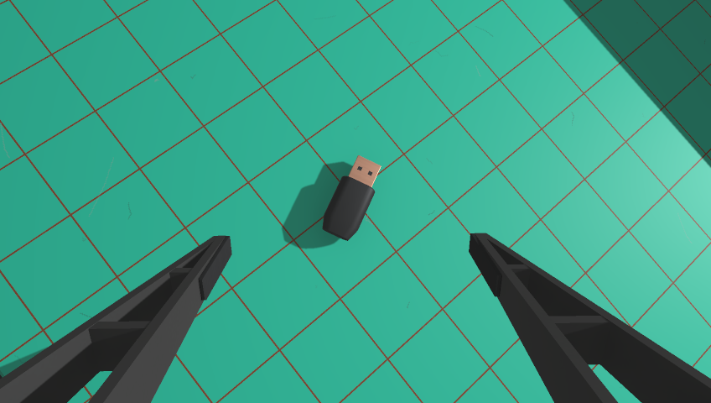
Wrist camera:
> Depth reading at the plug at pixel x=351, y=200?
I'd estimate 19.3 cm.
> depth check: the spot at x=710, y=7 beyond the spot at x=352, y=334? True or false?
True
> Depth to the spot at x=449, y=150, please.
It's roughly 21.5 cm from the lens.
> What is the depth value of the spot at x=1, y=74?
The camera is 19.2 cm from the spot at x=1, y=74.
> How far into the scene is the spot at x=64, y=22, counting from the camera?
Somewhere near 20.1 cm.
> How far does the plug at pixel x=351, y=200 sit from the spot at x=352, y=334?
Roughly 6.0 cm.
